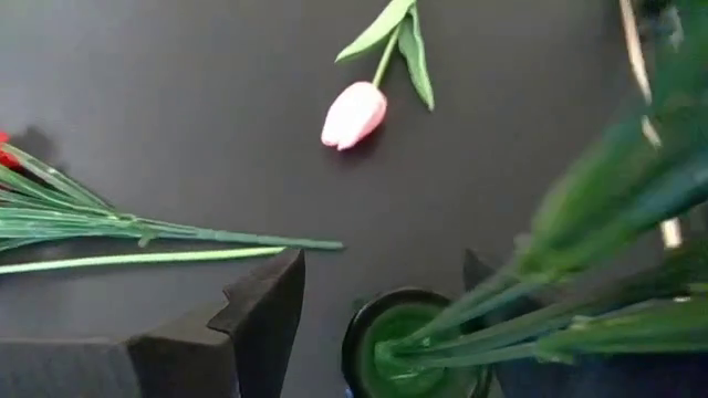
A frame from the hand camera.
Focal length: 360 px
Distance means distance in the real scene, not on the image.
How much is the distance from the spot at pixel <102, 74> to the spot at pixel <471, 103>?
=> The distance is about 285 millimetres.
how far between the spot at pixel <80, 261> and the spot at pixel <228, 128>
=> Estimated: 128 millimetres.
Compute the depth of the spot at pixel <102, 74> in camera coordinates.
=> 276 millimetres from the camera.
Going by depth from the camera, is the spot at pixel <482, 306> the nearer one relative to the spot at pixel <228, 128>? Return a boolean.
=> true
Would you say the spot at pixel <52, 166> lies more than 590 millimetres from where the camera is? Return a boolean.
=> false
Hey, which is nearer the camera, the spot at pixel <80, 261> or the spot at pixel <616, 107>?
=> The spot at pixel <80, 261> is closer.
